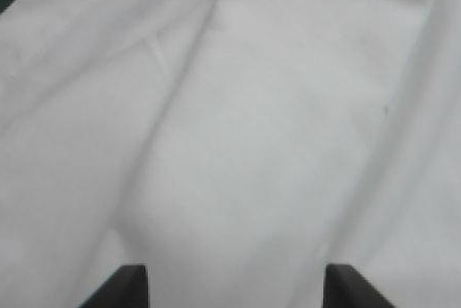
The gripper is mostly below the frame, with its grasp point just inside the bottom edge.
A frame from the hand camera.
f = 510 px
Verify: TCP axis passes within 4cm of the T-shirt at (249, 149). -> Yes
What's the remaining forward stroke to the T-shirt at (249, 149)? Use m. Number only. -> 0.059
